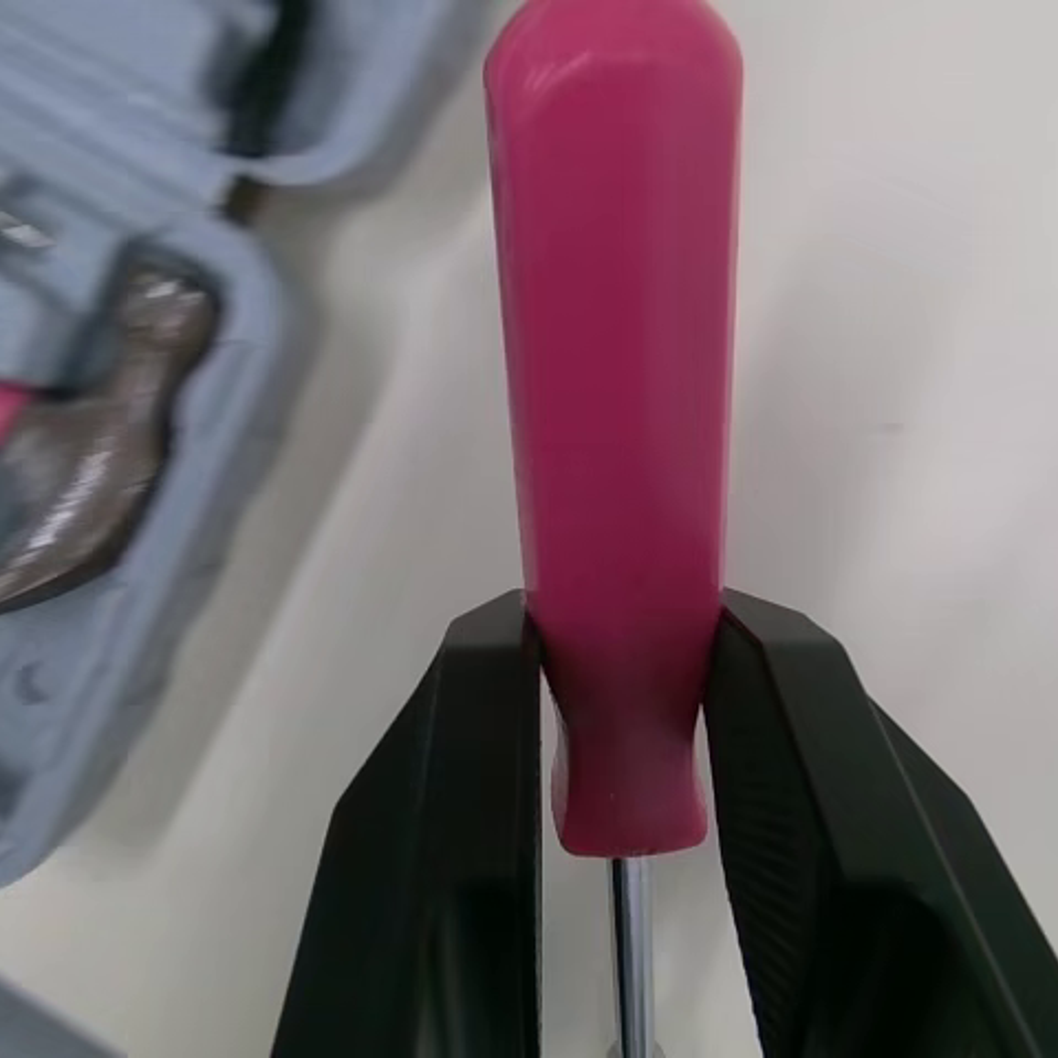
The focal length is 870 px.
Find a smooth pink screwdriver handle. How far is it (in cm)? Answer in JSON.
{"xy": [611, 93], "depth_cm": 6.8}
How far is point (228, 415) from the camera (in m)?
0.131
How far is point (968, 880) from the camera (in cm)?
6.0
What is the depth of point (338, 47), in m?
0.131
